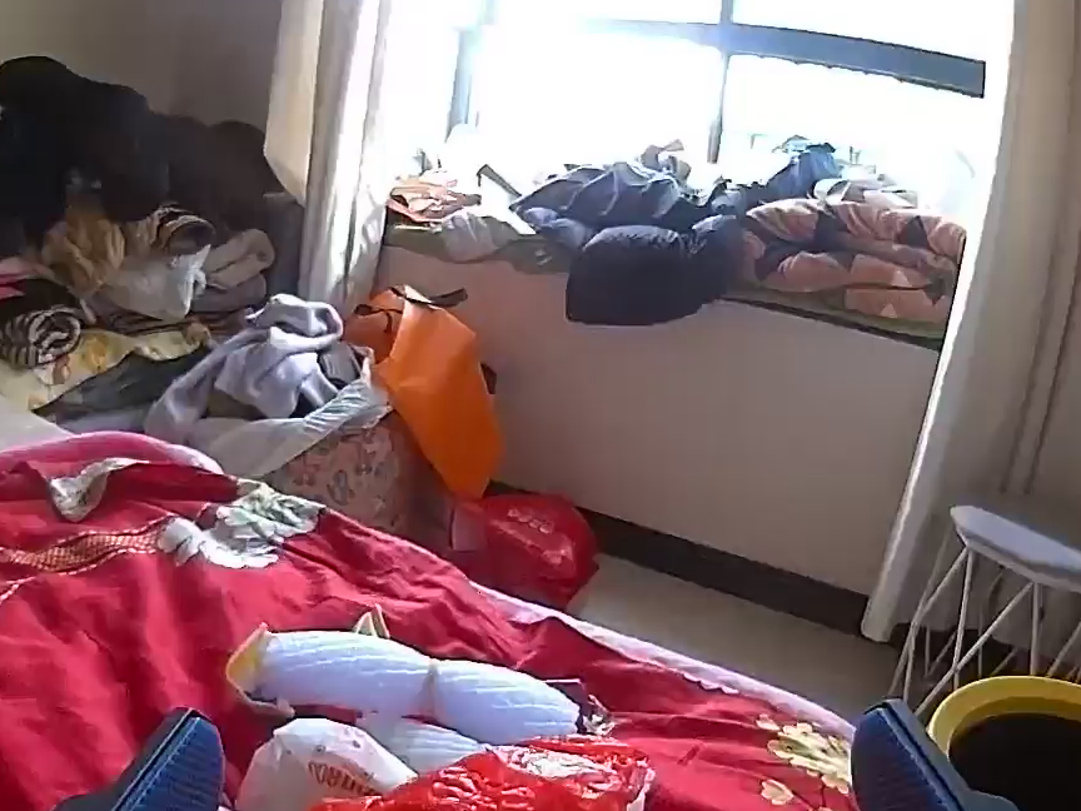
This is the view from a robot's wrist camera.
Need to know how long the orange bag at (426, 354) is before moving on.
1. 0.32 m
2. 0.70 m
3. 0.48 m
3. 0.48 m
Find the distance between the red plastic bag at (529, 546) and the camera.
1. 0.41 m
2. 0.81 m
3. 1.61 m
3. 1.61 m
